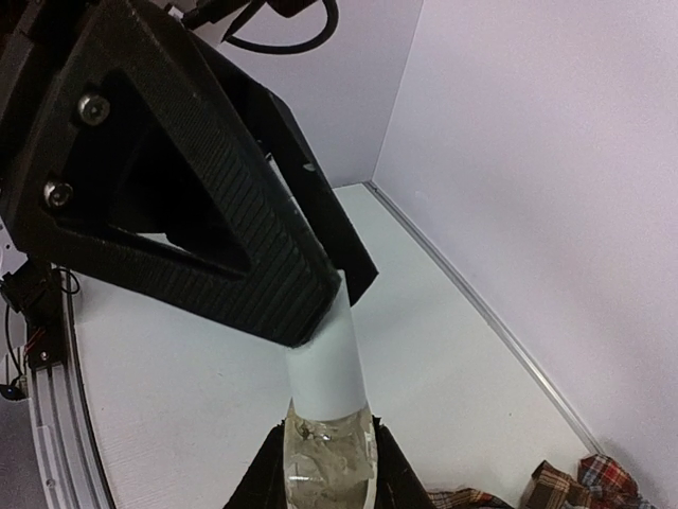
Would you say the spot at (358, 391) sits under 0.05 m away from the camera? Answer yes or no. No.
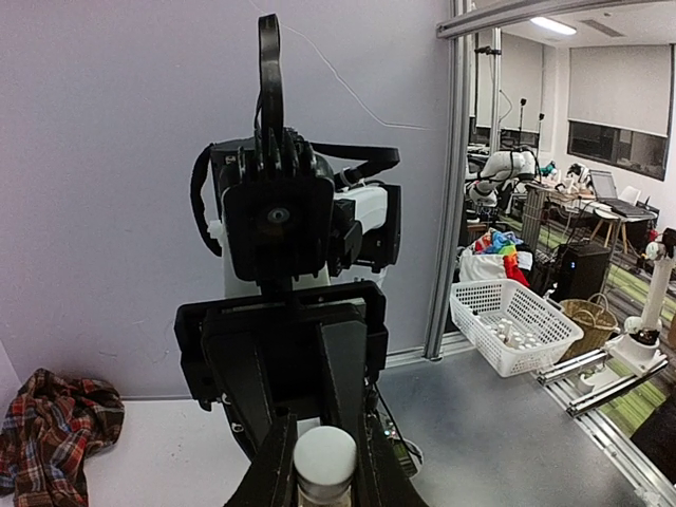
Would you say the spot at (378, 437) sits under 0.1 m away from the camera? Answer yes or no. Yes.
